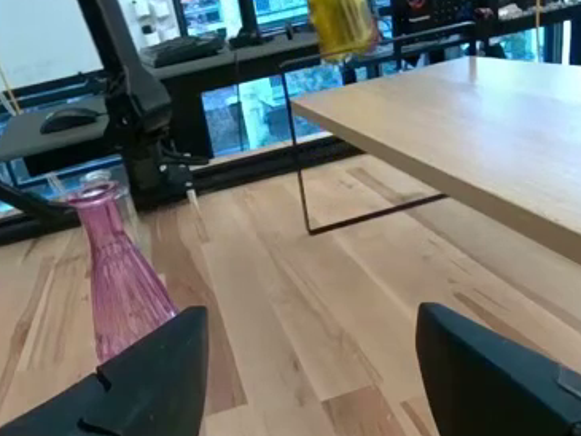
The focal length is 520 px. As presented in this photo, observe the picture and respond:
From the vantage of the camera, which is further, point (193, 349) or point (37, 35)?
point (37, 35)

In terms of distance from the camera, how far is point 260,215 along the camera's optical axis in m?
0.638

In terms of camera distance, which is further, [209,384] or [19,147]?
[19,147]

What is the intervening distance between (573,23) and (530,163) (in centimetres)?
324.9

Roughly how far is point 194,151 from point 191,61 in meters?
0.214

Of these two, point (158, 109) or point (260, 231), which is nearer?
point (260, 231)

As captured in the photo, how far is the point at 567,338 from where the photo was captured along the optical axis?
13.73 inches

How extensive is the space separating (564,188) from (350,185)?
1.532 feet

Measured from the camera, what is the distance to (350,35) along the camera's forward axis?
1.387ft

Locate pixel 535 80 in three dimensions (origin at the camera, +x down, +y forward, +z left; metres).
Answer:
(-0.100, 0.388, -0.179)

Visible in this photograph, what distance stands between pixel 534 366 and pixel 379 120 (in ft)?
0.997

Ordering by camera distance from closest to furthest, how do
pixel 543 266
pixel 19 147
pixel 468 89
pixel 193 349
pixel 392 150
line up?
1. pixel 193 349
2. pixel 392 150
3. pixel 468 89
4. pixel 543 266
5. pixel 19 147

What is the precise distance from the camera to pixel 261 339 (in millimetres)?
399

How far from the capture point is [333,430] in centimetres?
30.6

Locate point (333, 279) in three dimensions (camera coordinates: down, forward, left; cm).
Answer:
(5.6, 46.7, -3.8)

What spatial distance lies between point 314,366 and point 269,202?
339 millimetres

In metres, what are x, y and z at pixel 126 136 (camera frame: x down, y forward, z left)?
(-0.109, 0.683, 0.220)

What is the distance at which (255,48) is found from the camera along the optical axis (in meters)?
1.181

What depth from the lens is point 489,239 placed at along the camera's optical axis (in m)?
0.490

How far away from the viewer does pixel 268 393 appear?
0.343 metres

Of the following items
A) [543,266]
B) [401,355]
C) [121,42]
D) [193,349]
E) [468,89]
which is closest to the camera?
[193,349]

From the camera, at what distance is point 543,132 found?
279 mm

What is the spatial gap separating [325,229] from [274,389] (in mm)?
249
